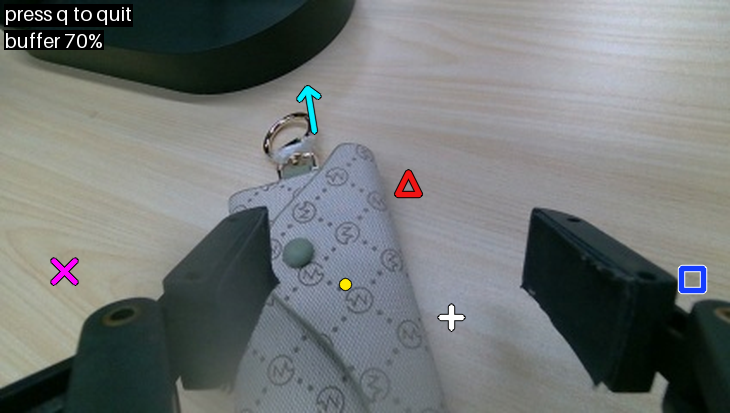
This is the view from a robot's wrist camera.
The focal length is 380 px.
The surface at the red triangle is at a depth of 6.5 inches.
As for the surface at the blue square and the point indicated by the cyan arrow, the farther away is the point indicated by the cyan arrow.
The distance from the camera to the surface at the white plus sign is 5.3 inches.
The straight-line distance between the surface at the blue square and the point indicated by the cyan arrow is 7.4 inches.
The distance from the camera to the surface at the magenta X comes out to 6.9 inches.
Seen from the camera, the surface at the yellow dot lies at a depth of 4.7 inches.
